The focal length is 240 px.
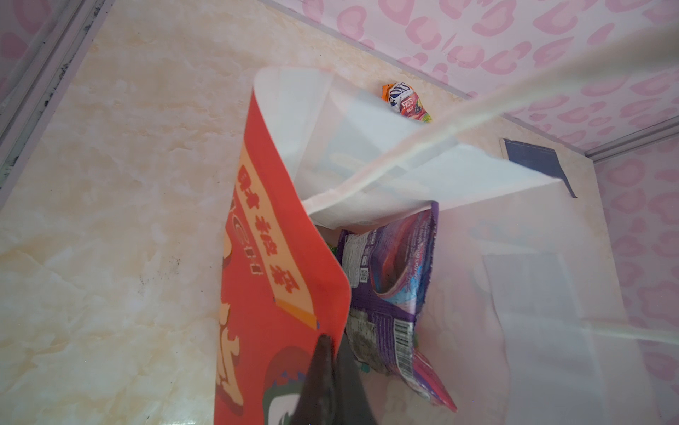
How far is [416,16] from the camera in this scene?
439 mm

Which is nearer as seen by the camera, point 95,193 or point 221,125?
point 95,193

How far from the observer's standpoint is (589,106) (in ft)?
1.86

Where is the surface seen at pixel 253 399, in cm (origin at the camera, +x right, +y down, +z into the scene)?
(-3.1, 7.0, 9.5)

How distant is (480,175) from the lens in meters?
0.11

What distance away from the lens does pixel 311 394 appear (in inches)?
2.55

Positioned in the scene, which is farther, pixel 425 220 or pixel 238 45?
pixel 238 45

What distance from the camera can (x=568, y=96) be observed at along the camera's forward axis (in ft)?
1.80

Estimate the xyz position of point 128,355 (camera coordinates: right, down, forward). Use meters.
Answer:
(-0.215, 0.142, 0.250)

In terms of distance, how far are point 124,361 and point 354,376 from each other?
303mm

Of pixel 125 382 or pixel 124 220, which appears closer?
pixel 125 382

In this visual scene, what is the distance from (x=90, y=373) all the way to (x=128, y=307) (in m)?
0.06

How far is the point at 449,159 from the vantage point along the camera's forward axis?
4.06 inches

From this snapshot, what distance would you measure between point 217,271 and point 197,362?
3.71 inches

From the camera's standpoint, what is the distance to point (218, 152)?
1.083 ft

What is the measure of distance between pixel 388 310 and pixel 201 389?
0.24 metres

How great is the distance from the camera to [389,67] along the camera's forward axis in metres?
0.48

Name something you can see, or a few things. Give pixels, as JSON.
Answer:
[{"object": "purple packet", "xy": [396, 264]}]
